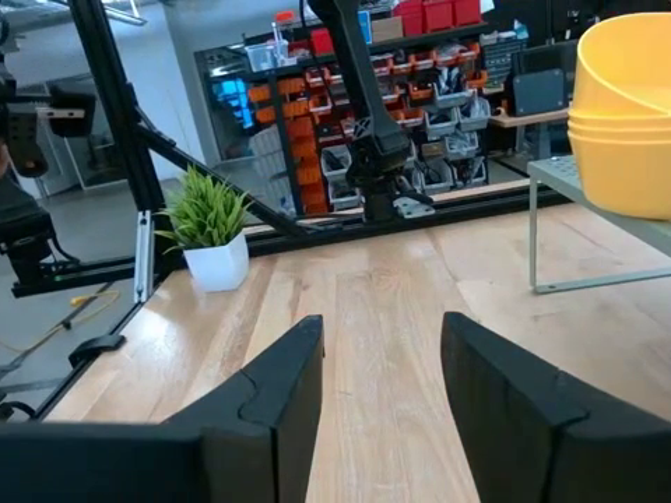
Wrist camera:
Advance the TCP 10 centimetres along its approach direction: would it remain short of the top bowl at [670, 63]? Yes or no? Yes.
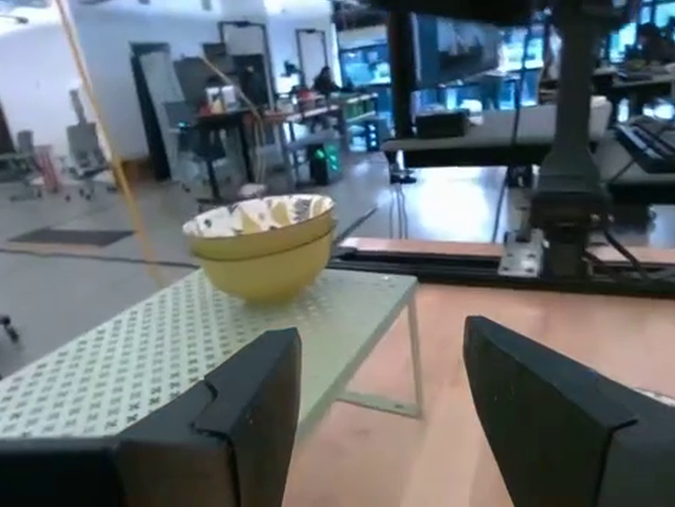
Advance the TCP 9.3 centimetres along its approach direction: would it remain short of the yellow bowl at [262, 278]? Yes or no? Yes.
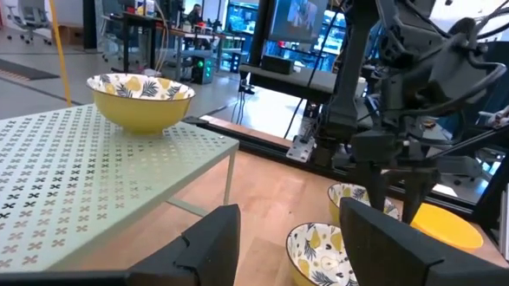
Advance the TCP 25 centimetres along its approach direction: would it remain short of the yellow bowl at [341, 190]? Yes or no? Yes.
